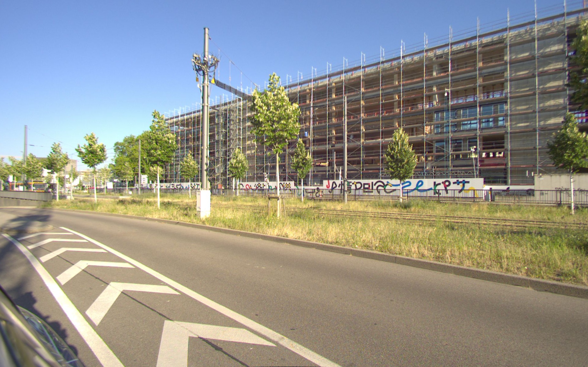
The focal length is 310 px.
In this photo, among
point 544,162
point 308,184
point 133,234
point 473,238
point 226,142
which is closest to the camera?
point 473,238

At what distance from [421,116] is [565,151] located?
26003 millimetres

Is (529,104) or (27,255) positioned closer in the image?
(27,255)

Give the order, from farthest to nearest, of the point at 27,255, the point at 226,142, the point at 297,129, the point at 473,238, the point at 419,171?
the point at 226,142, the point at 419,171, the point at 297,129, the point at 473,238, the point at 27,255

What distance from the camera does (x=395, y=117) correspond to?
4556cm

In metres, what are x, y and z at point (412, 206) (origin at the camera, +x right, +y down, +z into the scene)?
(8.95, 1.71, 22.29)

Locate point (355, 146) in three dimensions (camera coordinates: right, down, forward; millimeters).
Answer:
(10283, -5530, 47496)

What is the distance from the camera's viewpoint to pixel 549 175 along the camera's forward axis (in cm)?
2975

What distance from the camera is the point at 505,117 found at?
121 ft

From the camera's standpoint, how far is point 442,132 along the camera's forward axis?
4094 cm

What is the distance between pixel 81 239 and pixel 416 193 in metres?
34.8

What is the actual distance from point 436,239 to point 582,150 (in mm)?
16782

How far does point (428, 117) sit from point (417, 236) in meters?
41.7

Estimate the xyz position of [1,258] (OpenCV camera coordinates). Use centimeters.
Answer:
(-621, 160, 658)

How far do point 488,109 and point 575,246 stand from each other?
121 ft

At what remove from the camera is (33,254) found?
23.0 feet

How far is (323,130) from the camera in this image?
179 ft

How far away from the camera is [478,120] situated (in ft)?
127

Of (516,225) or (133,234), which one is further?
(516,225)

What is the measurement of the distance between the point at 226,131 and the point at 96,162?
43.7m

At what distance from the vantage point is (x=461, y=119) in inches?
1552

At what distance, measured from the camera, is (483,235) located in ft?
30.0

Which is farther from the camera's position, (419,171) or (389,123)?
(389,123)
